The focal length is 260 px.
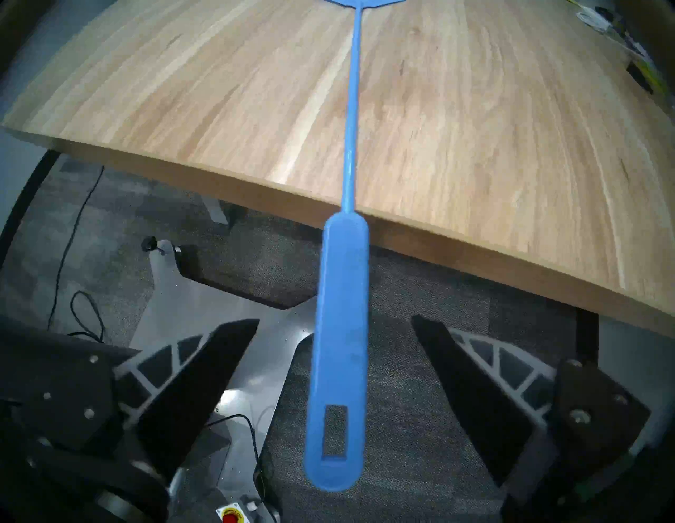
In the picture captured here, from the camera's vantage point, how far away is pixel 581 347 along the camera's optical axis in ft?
2.34

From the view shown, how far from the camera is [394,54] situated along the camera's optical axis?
0.609ft

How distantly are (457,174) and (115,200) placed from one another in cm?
157.1

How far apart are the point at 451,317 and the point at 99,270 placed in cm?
145.7

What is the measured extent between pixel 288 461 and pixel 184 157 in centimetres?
86.3

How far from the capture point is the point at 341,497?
0.65 m

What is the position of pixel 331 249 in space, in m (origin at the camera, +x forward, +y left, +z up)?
(0.114, 0.001, 0.003)

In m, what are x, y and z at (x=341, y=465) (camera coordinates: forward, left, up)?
(0.083, -0.003, -0.076)

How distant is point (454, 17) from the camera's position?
0.719 ft

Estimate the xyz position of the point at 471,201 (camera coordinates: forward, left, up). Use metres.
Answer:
(0.129, -0.072, 0.028)

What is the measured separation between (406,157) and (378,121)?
0.111 ft

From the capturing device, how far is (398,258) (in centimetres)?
92.0

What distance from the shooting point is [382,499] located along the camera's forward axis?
2.093ft

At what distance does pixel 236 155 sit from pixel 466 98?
0.521 feet

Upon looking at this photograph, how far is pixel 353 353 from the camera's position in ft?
0.32

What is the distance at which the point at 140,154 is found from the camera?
0.16m

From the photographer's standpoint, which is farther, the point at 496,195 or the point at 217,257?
the point at 217,257

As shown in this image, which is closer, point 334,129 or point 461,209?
point 461,209

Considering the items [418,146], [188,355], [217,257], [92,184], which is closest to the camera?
[188,355]

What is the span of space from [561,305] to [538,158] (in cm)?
99.3

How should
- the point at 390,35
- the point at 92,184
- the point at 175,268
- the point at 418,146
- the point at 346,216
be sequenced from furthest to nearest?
the point at 92,184 → the point at 175,268 → the point at 390,35 → the point at 418,146 → the point at 346,216

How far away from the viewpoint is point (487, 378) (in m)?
0.07

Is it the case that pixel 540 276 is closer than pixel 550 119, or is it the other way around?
pixel 540 276
